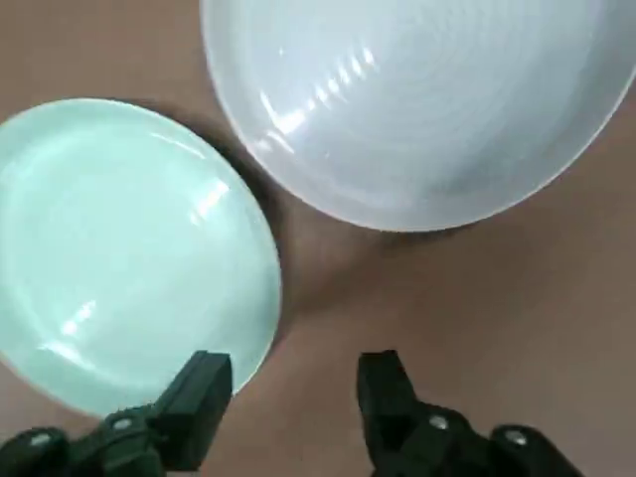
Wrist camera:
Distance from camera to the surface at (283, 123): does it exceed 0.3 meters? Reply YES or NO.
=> NO
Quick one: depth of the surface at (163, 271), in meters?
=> Roughly 0.222 meters
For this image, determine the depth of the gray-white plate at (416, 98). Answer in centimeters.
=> Roughly 18.3 centimeters
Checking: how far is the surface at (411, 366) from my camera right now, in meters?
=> Roughly 0.221 meters
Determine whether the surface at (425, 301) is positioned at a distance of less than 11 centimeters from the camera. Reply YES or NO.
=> NO
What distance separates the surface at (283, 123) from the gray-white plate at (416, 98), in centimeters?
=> Roughly 6.5 centimeters
